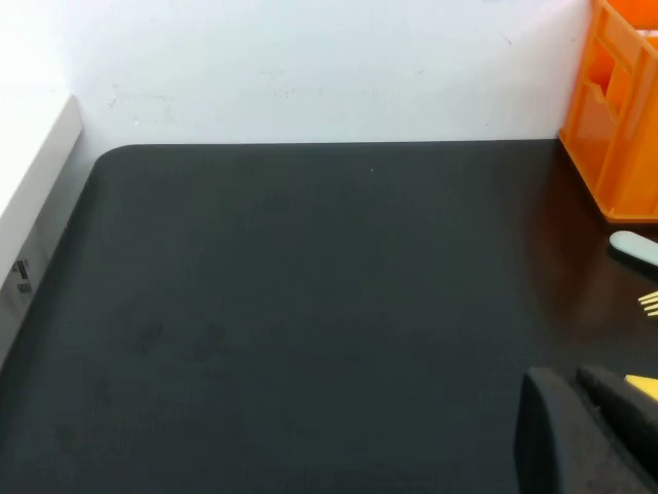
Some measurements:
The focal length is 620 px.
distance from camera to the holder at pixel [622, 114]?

The camera is 459 mm from the holder at pixel [622, 114].

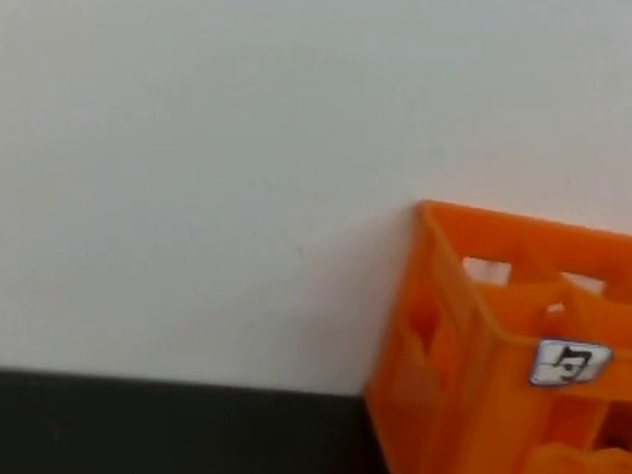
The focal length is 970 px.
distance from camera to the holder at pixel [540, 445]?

The camera is 477 mm from the holder at pixel [540, 445].

